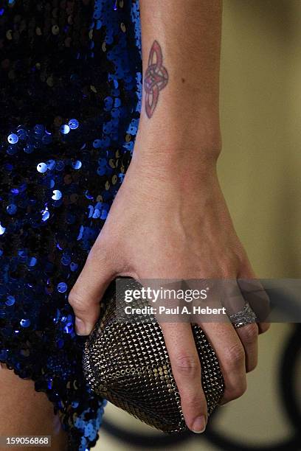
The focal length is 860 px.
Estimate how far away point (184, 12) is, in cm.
55.6
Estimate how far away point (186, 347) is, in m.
0.537
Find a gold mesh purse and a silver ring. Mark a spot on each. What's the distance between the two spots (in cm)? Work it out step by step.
Gold mesh purse: at (142, 367), depth ≈ 55.4 cm
Silver ring: at (243, 317), depth ≈ 55.3 cm
Offset in the image plane ≈ 7.3 cm
Depth offset = 55.4 - 55.3 = 0.1 cm
Straight-line distance = √(offset in the image plane² + depth offset²) = √(7.3² + 0.1²) = 7.3 cm
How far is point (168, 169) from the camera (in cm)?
55.1
